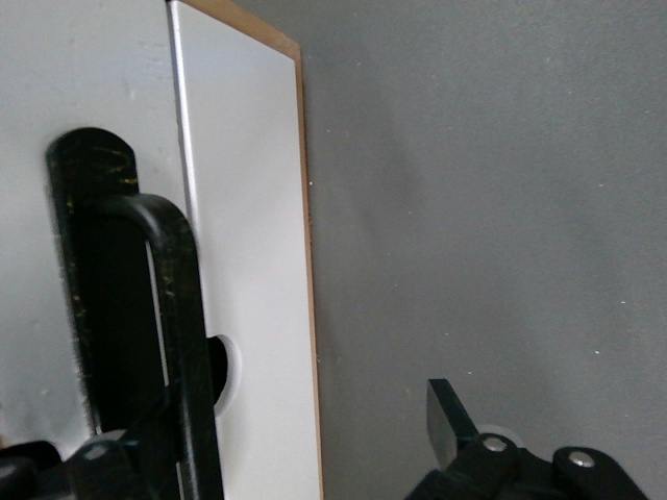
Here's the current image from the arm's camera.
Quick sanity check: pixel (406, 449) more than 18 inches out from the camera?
No.
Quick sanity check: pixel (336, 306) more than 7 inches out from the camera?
Yes.
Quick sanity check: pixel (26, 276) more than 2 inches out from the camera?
Yes.
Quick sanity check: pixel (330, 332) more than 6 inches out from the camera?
Yes.
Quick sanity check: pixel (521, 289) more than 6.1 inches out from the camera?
Yes.
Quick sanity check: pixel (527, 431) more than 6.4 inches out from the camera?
Yes.
